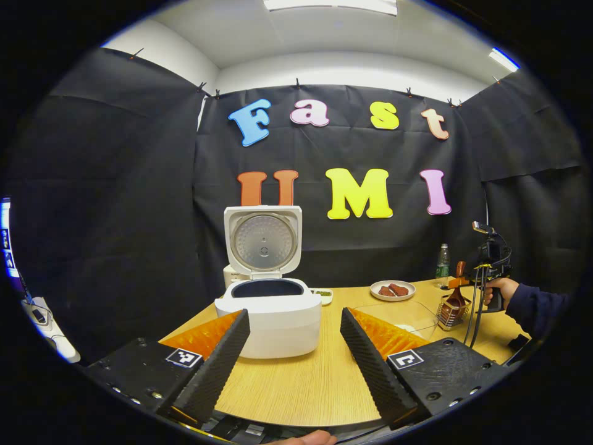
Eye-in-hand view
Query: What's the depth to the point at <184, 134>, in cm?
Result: 88.6 cm
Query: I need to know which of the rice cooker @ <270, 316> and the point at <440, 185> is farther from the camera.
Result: the point at <440, 185>
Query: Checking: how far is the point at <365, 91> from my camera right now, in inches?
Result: 38.7 in
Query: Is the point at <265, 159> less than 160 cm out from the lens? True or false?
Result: true
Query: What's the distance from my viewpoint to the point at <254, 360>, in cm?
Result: 34.7 cm
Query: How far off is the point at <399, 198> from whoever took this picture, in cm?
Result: 97.0 cm
